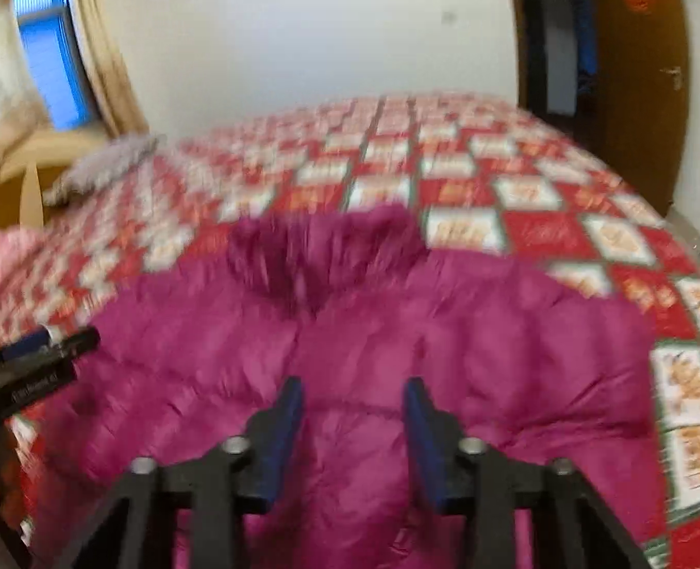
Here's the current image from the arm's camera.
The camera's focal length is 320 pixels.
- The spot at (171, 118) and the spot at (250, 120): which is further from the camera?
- the spot at (171, 118)
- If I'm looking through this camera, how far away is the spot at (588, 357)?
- approximately 13 cm
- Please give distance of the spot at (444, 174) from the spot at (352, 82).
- approximately 157 cm
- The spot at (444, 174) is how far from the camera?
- approximately 39 cm
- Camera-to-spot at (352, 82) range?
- approximately 157 cm
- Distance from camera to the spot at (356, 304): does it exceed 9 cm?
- yep
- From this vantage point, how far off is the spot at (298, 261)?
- approximately 24 cm
